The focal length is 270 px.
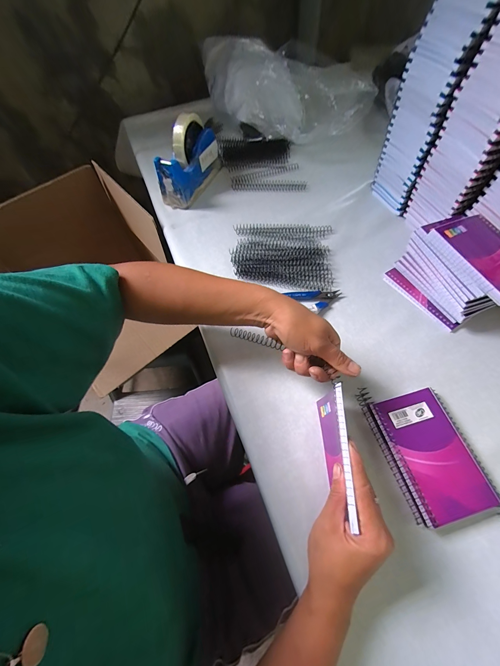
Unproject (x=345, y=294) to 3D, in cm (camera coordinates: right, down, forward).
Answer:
(15.5, -6.3, 43.3)

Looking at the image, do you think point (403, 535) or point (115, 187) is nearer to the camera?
point (403, 535)

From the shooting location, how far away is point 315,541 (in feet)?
0.81

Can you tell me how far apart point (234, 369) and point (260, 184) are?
41.9cm

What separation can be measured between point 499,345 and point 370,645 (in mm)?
389

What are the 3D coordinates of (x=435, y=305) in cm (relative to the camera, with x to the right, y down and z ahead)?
(28.5, -4.3, 41.0)

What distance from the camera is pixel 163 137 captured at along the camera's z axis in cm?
67.0

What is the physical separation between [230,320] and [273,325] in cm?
5.6

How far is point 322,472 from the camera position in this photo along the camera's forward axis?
31.3cm

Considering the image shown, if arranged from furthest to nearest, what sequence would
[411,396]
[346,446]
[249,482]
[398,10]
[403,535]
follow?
[398,10]
[249,482]
[411,396]
[403,535]
[346,446]

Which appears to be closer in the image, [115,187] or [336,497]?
[336,497]

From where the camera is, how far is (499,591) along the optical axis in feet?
0.85

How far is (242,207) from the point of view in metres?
0.53

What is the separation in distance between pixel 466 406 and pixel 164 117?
36.05 inches

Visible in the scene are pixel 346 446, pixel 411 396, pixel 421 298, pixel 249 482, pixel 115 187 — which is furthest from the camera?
pixel 115 187

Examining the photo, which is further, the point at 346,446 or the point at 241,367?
the point at 241,367

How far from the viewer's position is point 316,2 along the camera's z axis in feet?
2.42

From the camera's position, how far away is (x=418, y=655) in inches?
9.58

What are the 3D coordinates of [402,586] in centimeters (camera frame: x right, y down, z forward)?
(15.2, 25.2, 26.5)

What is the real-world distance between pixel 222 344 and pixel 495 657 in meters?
0.41

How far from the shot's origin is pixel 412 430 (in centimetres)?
31.7

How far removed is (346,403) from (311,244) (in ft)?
0.94

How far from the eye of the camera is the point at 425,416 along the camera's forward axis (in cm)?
32.3
